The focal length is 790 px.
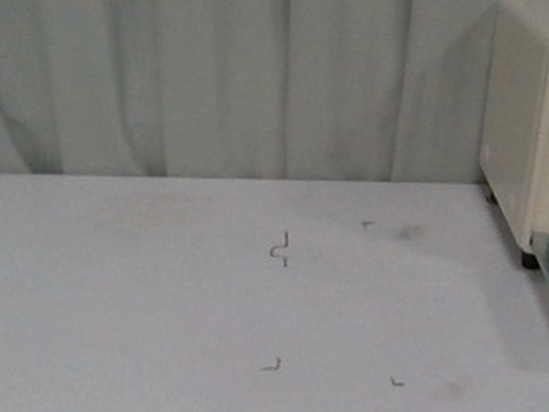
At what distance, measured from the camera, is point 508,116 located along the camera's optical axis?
700 millimetres

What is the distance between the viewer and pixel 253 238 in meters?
0.76

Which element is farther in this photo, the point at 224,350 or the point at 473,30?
the point at 473,30

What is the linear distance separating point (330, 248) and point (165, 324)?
19.6 cm

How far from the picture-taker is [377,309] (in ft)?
2.05

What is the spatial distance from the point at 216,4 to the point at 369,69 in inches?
6.35

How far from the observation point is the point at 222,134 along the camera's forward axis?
0.84 metres

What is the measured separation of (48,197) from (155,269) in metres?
0.20

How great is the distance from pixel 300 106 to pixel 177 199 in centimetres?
16.0

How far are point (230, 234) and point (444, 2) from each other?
299 mm

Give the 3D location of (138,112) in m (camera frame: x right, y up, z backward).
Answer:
(-0.141, 0.095, -0.842)

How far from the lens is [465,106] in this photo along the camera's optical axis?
2.623 ft

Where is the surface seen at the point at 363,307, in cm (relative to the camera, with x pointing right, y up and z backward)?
(7.3, -8.2, -63.0)

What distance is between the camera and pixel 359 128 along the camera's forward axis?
82.8 centimetres

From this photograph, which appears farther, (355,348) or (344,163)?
(344,163)

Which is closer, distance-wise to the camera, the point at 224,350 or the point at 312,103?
the point at 224,350

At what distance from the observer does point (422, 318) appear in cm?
60.8

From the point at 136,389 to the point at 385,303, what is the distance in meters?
0.22

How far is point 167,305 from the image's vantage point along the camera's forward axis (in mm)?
637

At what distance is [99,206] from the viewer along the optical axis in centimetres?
82.0

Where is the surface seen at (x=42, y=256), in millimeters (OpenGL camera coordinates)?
(-211, -47, -724)
